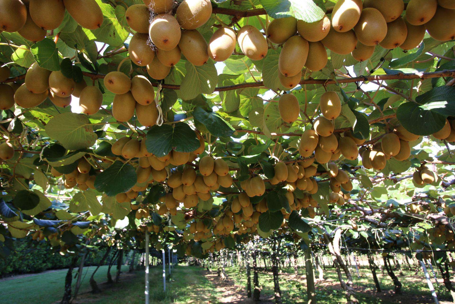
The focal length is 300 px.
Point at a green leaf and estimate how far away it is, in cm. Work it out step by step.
Pixel: (171, 139)
Opposite edges: (145, 141), (197, 137)
Size in the image = sqrt((197 - 145)^2 + (141 - 137)^2) = 52 px
Actual size: about 12.2 cm
Distance = focal length * actual size / size in the image = 300 * 12.2 / 52 = 70.4 cm
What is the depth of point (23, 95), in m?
0.569
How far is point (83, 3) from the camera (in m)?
0.453
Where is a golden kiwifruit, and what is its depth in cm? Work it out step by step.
Pixel: (293, 56)
Opposite edges: (285, 76), (301, 37)
Size in the image = sqrt((301 - 285)^2 + (76 - 37)^2) = 42 px
Actual size: about 6.7 cm
Distance = focal length * actual size / size in the image = 300 * 6.7 / 42 = 47.9 cm
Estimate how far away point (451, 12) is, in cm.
47.6
